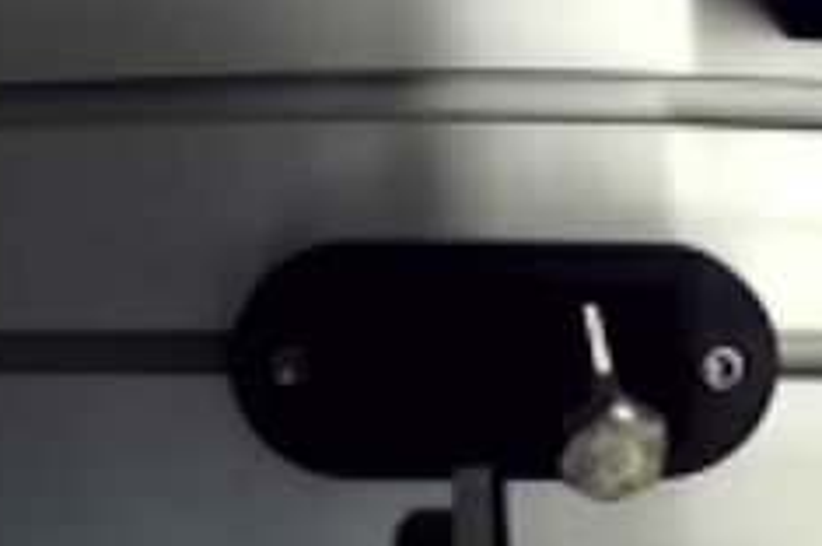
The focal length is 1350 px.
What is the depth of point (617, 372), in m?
0.251
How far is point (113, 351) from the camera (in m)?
0.267
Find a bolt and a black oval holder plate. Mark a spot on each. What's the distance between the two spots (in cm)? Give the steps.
Bolt: at (722, 365), depth ≈ 25.3 cm
Black oval holder plate: at (404, 341), depth ≈ 24.9 cm
Offset in the image plane ≈ 6.0 cm
Depth offset = 25.3 − 24.9 = 0.4 cm
Straight-line distance = √(offset in the image plane² + depth offset²) = √(6.0² + 0.4²) = 6.0 cm
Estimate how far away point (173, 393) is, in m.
0.265
